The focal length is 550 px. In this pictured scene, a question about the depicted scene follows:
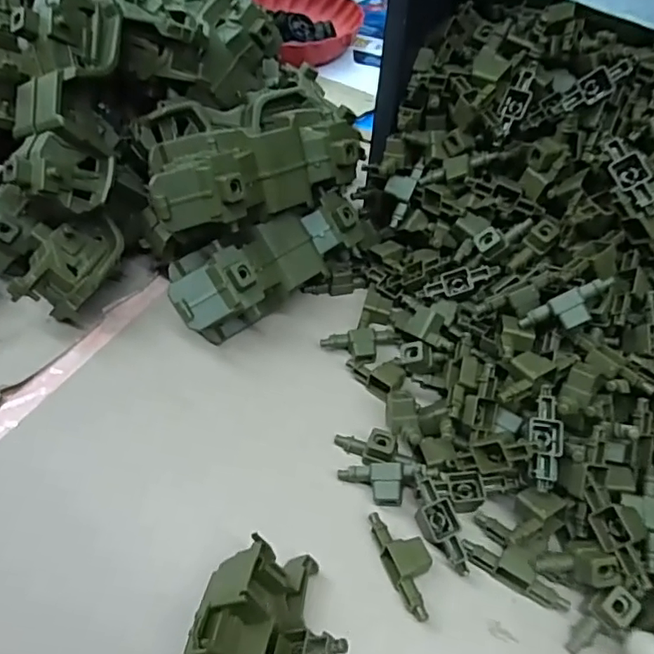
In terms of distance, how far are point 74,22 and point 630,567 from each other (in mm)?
530

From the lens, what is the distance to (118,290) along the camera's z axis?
517 mm

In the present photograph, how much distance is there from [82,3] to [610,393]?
489mm

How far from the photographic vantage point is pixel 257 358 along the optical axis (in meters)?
0.473

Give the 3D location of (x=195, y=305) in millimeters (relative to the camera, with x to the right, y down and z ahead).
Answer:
(-102, -17, 431)

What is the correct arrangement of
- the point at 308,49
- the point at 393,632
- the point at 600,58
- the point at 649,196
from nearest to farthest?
the point at 393,632, the point at 649,196, the point at 600,58, the point at 308,49

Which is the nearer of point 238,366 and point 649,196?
point 649,196

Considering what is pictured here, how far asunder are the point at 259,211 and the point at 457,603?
32.1 cm

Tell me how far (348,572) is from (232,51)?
479 mm

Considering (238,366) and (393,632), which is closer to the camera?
(393,632)

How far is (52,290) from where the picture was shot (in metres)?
0.452

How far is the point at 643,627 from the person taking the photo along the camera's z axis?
12.37 inches

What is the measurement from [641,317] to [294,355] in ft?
0.869

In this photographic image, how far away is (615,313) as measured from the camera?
393 millimetres

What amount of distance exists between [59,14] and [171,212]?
0.175 metres

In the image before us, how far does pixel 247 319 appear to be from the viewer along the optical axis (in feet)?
1.595

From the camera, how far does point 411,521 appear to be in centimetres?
36.9

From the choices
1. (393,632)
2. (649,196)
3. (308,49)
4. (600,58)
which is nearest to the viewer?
(393,632)

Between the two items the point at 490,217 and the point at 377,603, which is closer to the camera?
the point at 377,603

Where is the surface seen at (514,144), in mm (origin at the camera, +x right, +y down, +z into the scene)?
(154, -150, 456)

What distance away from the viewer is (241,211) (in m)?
0.425

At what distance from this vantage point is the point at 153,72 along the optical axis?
0.489 metres

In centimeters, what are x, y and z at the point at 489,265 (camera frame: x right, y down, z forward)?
(13.2, -5.0, 45.2)
